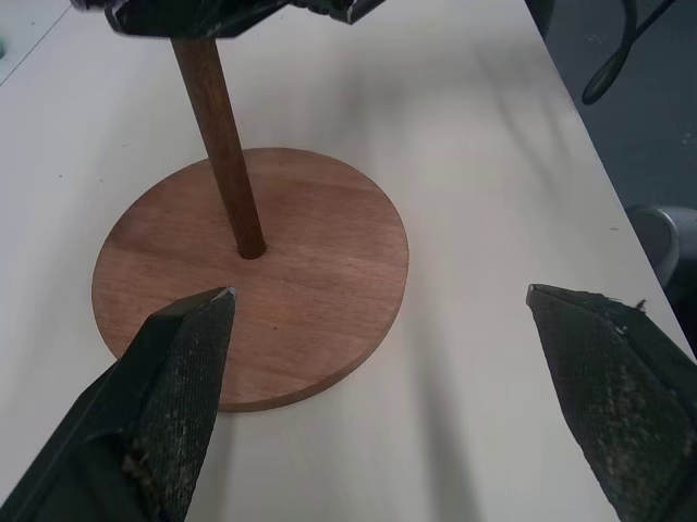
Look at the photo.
How long would a straight line from the spot at pixel (210, 370) to the spot at pixel (306, 333) be? Give it in cm. Answer in a sentence. Going straight from the spot at pixel (210, 370) to the spot at pixel (306, 333) covers 8.6 centimeters.
In this picture, how far from the camera is the spot at pixel (449, 62)? Give it in cm. Answer in a sentence. From where the picture was taken, the spot at pixel (449, 62) is about 30.2 centimeters away.
Depth estimate for the spot at pixel (396, 384), please. Give it in cm. Answer in a sentence. In this image, the depth of the spot at pixel (396, 384) is roughly 16.8 centimeters.
Tell me how far into the scene the spot at pixel (306, 333) sits, measured from the camera. Give it in cm. Answer in a sentence. The spot at pixel (306, 333) appears at a camera distance of 17.1 centimeters.
Distance of the spot at pixel (306, 395) from the lens? Give it in cm. Answer in a sentence. The spot at pixel (306, 395) appears at a camera distance of 16.2 centimeters.
What's the depth of the spot at pixel (405, 149) in this frame? Give it in cm. Answer in a sentence. The range from the camera to the spot at pixel (405, 149) is 24.9 centimeters.
